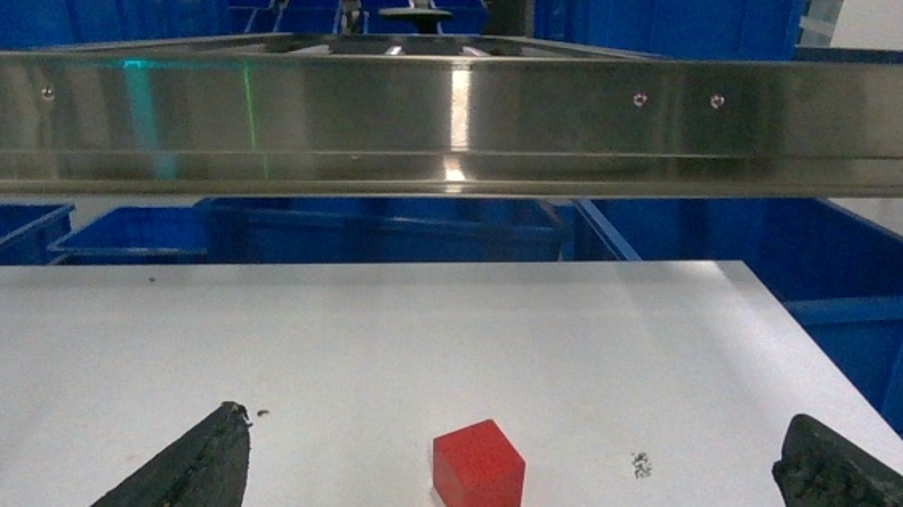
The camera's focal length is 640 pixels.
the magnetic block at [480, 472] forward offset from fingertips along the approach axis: 149 mm.
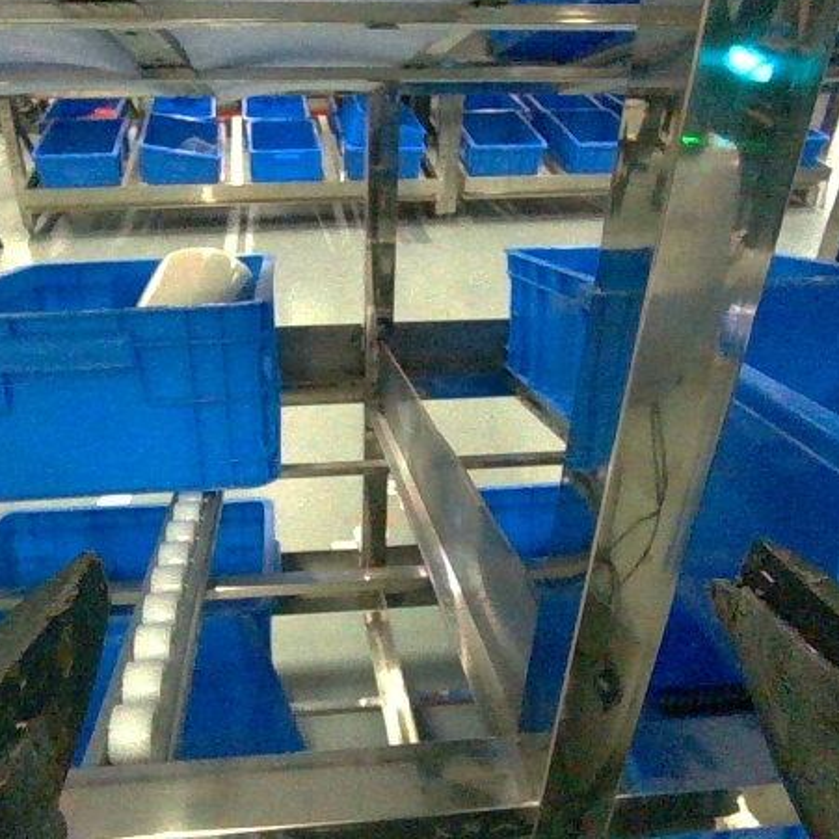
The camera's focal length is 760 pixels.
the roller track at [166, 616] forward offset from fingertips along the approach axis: 291 mm.
